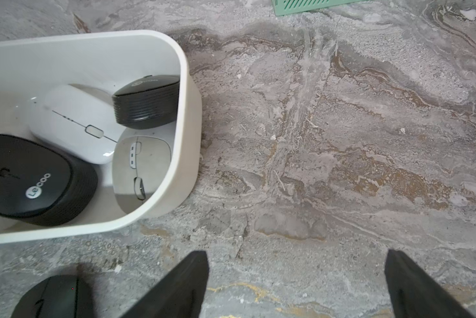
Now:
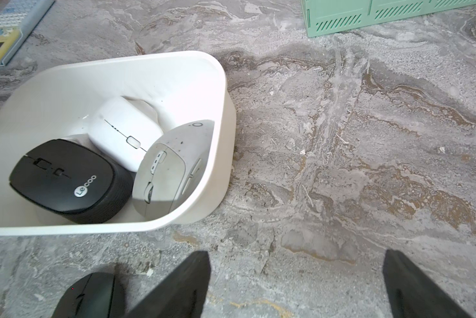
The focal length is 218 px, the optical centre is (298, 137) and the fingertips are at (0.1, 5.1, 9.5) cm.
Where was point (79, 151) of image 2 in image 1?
[24, 146]
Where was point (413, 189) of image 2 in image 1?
[377, 168]
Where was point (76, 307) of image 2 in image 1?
[36, 314]
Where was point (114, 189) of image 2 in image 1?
[74, 186]
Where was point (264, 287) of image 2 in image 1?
[239, 270]
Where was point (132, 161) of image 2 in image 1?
[94, 151]
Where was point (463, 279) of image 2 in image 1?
[417, 244]
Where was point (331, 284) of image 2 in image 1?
[303, 260]
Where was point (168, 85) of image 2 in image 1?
[121, 69]
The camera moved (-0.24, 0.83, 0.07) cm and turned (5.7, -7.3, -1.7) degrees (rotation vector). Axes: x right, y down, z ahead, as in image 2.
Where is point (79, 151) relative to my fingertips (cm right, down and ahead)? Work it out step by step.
In image 1: (24, 146)
Lens distortion: small
Without the rotation = (24, 146) rotated by (-5.7, 7.3, 1.7) degrees = (84, 158)
Parallax in y = 158 − 151 = 7 px, too small to triangulate
Depth by eye ≈ 22.4 cm
Right of the camera = (x − centre x) × depth / focal length = (79 − 298) × 22.4 / 218 = -22.5 cm
Down from the camera = (y − centre y) × depth / focal length = (151 − 137) × 22.4 / 218 = 1.4 cm
From the fingertips = (right, down, depth) − fingertips = (-22.5, 1.4, 22.4) − (0.1, 5.1, 9.5) = (-22.6, -3.7, 12.9) cm
Between the fingers? no
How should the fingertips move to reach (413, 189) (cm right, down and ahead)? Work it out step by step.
In image 1: (377, 168)
Lens distortion: small
Without the rotation = (377, 168) rotated by (-5.7, 7.3, 1.7) degrees = (411, 196)
Parallax in y = 196 − 189 = 7 px, too small to triangulate
Depth by eye ≈ 21.2 cm
Right of the camera ≈ 11.3 cm
Down from the camera ≈ 4.8 cm
From the fingertips = (right, down, depth) − fingertips = (11.3, 4.8, 21.2) − (0.1, 5.1, 9.5) = (11.2, -0.3, 11.7) cm
Between the fingers? no
